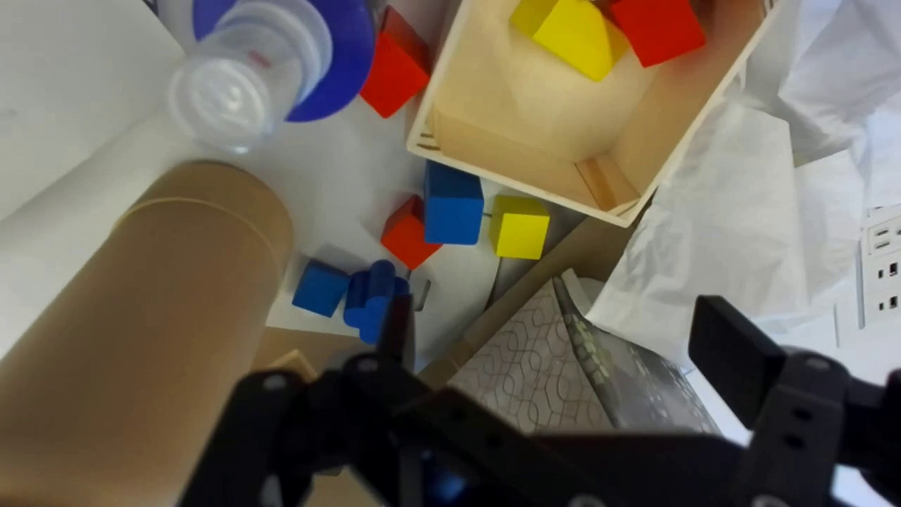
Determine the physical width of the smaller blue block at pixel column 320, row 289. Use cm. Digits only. 3.2
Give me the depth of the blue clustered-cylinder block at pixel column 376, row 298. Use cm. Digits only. 33.3
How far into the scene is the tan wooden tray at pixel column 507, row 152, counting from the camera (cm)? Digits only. 29.2
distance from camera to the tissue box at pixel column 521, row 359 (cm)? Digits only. 30.4
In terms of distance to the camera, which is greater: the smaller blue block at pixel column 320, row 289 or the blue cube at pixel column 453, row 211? smaller blue block
